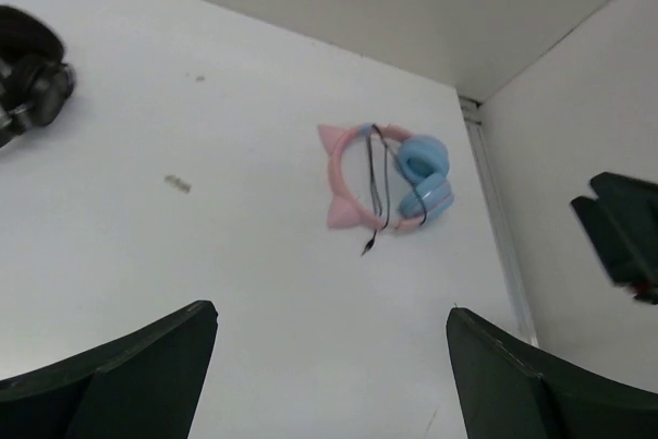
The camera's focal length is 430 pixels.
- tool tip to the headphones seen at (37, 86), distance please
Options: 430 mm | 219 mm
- 430 mm
